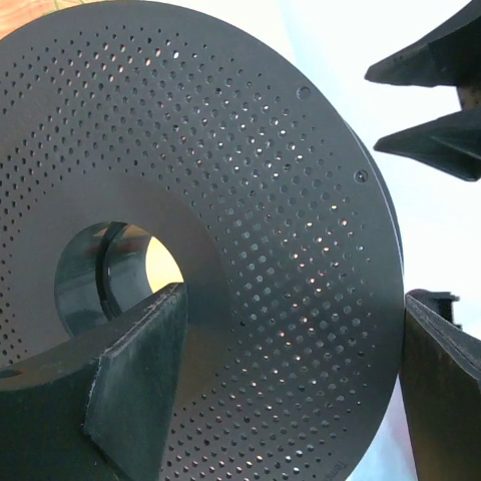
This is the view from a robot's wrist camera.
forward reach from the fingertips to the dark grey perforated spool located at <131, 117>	3.4 cm
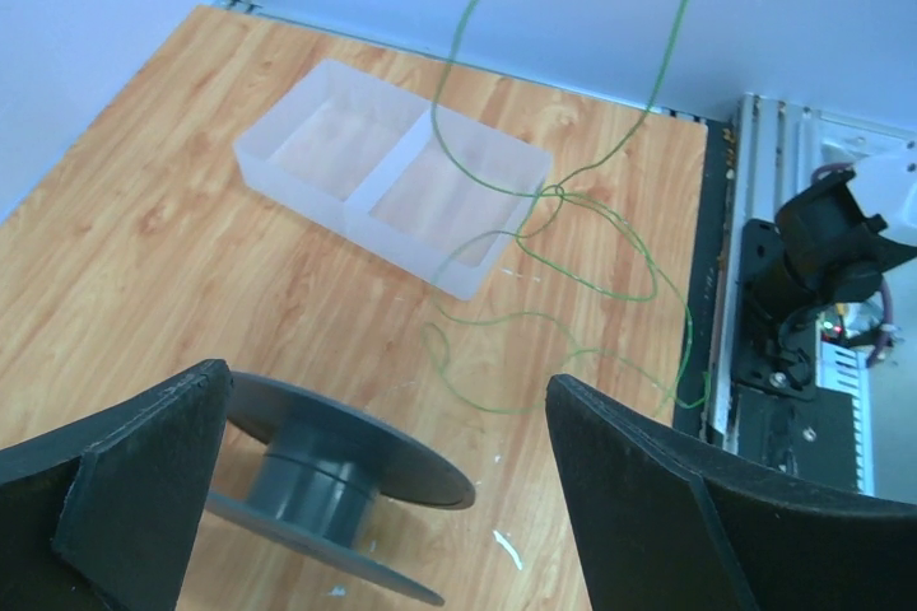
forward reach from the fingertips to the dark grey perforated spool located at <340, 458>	6.2 cm
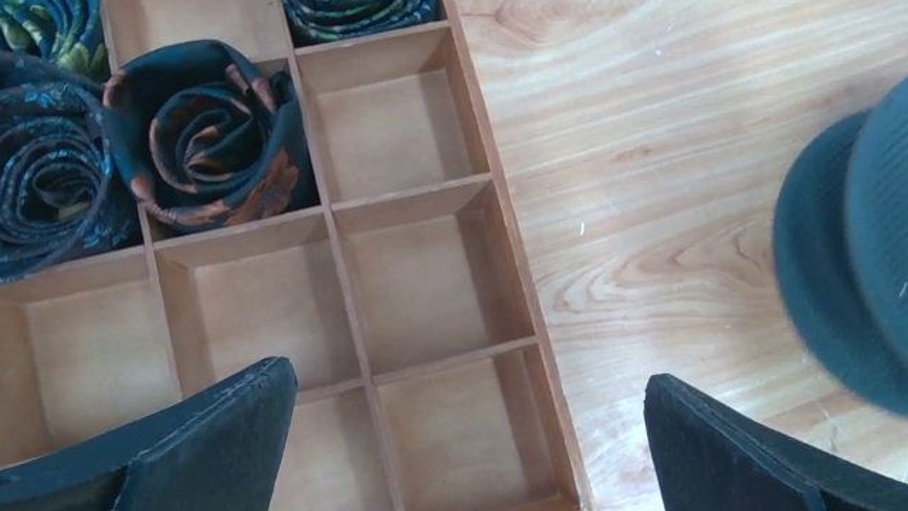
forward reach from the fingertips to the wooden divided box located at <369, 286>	14.0 cm
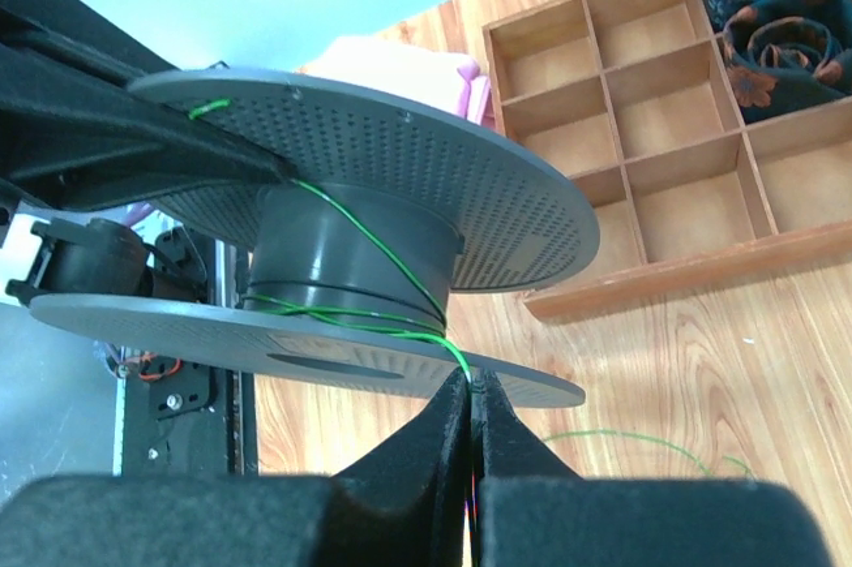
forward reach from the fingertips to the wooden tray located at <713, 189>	26.6 cm
